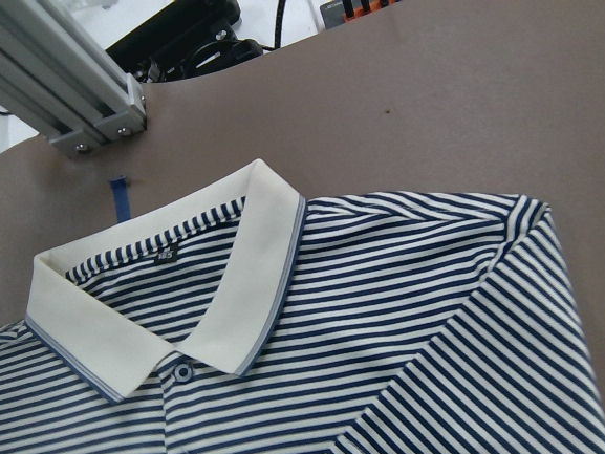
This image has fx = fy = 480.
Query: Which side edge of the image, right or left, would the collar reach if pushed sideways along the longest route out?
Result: right
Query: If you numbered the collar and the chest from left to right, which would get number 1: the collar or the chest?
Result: the collar
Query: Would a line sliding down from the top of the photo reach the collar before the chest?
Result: yes
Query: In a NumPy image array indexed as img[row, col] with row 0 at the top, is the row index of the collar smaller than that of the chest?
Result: yes
